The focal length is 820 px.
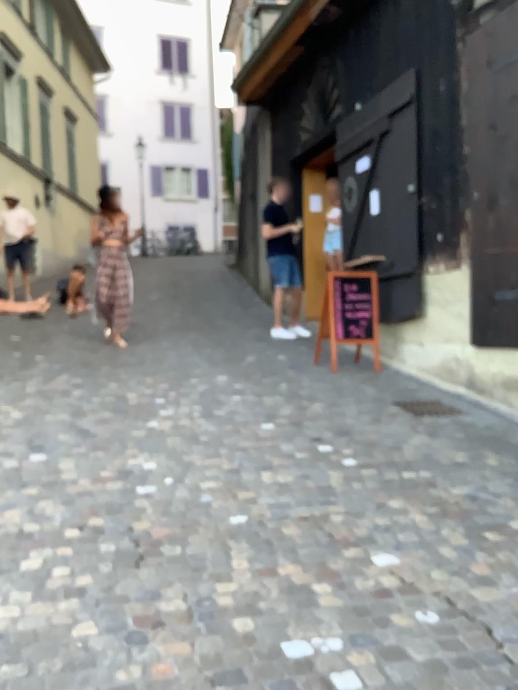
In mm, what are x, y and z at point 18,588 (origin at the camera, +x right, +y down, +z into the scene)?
(-870, 886, 2898)

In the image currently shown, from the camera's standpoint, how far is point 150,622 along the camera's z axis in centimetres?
267

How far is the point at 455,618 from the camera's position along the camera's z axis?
2.74 m

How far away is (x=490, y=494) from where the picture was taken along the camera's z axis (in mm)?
4045

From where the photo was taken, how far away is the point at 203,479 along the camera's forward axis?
4.24 meters

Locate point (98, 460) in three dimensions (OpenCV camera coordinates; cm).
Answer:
(-90, 65, 453)

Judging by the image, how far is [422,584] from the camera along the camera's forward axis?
118 inches

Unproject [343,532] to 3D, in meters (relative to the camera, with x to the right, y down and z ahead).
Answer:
(0.37, 0.82, 3.53)

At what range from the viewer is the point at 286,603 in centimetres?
284

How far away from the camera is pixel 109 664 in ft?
7.90

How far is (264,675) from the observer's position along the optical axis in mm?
2375

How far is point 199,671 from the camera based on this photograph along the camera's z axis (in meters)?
2.38
